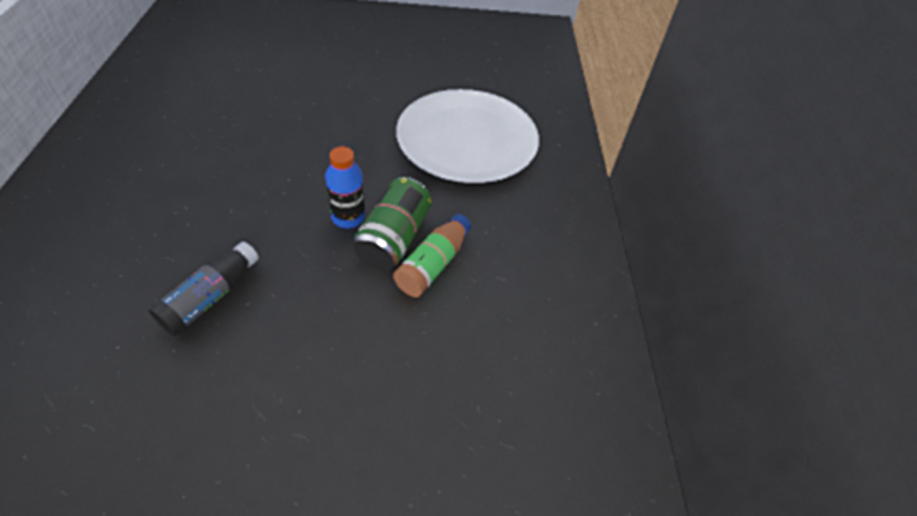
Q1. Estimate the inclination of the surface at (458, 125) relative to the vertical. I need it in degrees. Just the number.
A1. 90

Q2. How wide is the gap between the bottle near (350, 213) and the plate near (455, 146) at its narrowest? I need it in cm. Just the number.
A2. 11.0

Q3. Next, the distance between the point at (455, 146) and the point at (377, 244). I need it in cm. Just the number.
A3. 28.1

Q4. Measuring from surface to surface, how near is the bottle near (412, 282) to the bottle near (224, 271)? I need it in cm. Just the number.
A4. 17.7

